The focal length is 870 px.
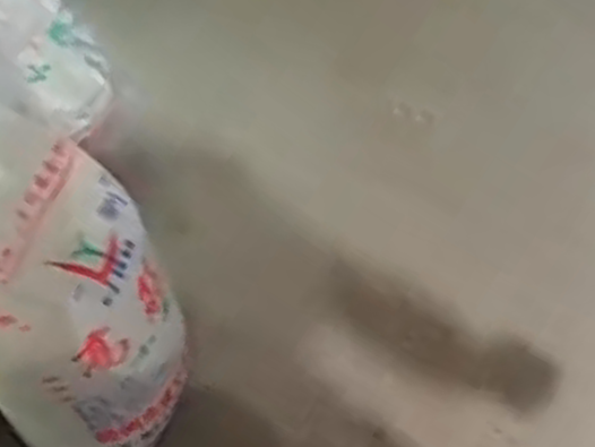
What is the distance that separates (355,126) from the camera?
74.65 inches

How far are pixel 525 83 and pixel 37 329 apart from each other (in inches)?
45.72

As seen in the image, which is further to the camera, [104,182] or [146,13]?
[146,13]

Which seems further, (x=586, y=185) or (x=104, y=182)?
(x=586, y=185)

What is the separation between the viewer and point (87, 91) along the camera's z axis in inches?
65.06

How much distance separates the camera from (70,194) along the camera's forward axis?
1127 mm

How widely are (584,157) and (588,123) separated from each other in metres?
0.073

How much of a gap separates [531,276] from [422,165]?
349 mm

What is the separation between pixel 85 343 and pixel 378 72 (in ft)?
3.492

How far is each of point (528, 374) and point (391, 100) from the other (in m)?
0.686

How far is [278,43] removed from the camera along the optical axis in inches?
79.16

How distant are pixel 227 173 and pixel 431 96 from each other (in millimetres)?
464

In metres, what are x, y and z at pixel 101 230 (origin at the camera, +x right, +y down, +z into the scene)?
(-0.251, 0.011, 1.153)

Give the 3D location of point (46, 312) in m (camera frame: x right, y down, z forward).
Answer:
(-0.294, 0.107, 1.051)

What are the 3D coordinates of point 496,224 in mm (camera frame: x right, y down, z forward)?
(446, 3, 1938)

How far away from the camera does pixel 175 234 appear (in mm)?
1756

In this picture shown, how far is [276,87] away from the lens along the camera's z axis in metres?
1.940

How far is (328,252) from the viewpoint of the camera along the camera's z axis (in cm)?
179.4

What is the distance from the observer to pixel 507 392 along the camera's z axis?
1.478 meters

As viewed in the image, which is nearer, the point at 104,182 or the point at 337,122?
the point at 104,182

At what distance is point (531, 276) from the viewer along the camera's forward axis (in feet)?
6.311
